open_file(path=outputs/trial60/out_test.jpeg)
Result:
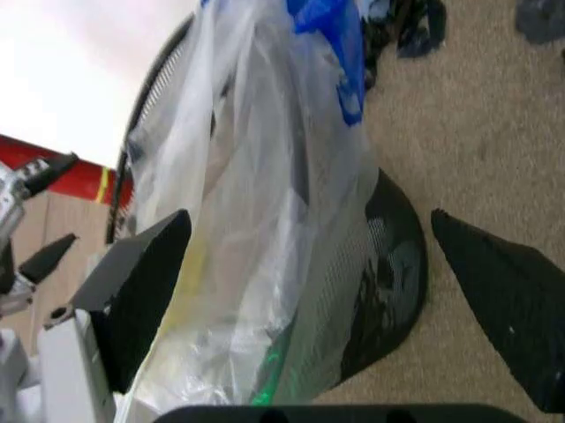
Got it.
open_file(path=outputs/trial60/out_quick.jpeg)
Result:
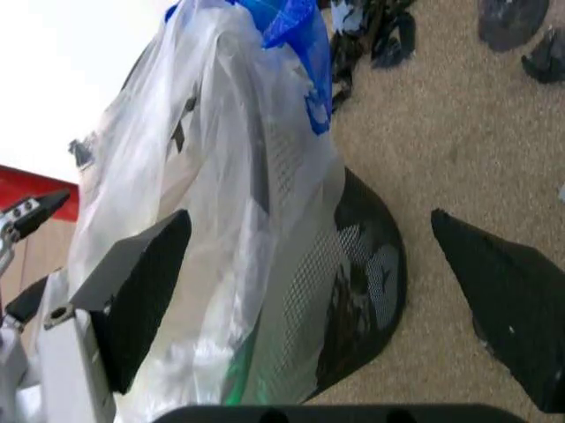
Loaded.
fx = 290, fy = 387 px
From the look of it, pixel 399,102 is 357 millimetres from the camera.
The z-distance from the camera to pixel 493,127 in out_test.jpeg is 294 millimetres.
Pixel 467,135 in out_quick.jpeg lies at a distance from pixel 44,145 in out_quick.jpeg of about 806 millimetres.
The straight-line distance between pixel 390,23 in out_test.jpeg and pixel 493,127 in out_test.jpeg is 171 millimetres.
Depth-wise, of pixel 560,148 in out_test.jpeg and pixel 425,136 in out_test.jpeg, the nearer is pixel 560,148 in out_test.jpeg.
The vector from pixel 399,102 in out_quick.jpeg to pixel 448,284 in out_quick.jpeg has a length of 174 millimetres.
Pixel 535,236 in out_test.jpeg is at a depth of 257 millimetres.
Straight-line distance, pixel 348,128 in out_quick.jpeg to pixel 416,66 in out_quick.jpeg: 101 millimetres.
